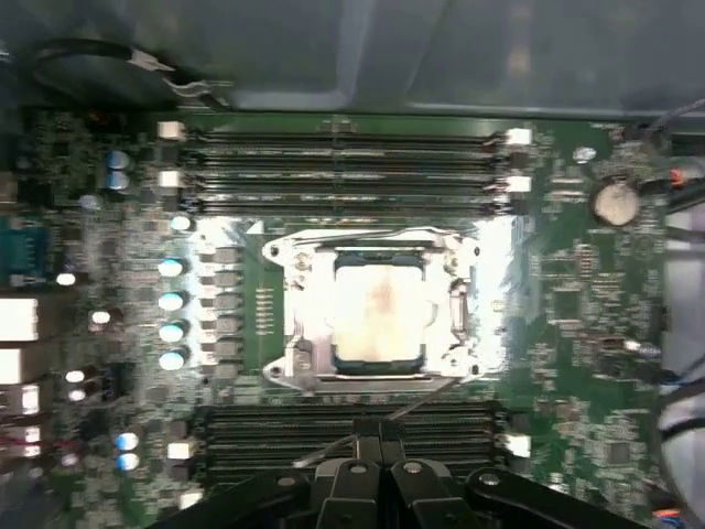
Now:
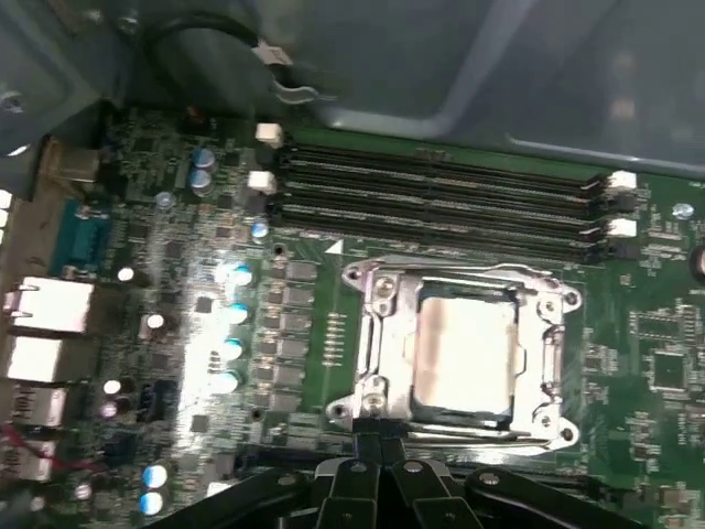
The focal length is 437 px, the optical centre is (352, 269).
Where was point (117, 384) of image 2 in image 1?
[79, 373]
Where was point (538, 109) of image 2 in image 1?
[424, 81]
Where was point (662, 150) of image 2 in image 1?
[557, 101]
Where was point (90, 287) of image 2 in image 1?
[34, 301]
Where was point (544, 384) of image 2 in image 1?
[453, 329]
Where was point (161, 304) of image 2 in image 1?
[106, 298]
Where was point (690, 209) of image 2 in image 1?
[590, 152]
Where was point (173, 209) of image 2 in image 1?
[100, 210]
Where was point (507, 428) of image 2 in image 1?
[419, 370]
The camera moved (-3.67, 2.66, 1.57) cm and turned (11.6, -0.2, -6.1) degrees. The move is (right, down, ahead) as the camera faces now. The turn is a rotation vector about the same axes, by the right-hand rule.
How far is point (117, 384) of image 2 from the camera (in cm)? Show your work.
Match in image 1: (79, 373)
Lens distortion: small
Without the rotation = (79, 373) rotated by (-11.6, 0.2, 6.1) degrees = (48, 439)
Disparity in x = 48 - 117 = -69 px
Pixels from centre = 48 - 352 = -304 px
Depth = (focal length * move right - pixels from centre * move ahead) / disparity = (437 * (-3.67) - (-304) * 1.57) / (-69) = (-1603.79 - (-477.28)) / (-69) = -1126.51 / (-69) = 16.3 cm
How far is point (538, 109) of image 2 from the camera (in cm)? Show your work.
Match in image 1: (424, 81)
Lens distortion: small
Without the rotation = (424, 81) rotated by (-11.6, 0.2, 6.1) degrees = (435, 186)
Disparity in x = 435 - 538 = -103 px
Pixels from centre = 435 - 352 = 83 px
Depth = (focal length * move right - pixels from centre * move ahead) / disparity = (437 * (-3.67) - 83 * 1.57) / (-103) = (-1603.79 - 130.31) / (-103) = -1734.1 / (-103) = 16.8 cm
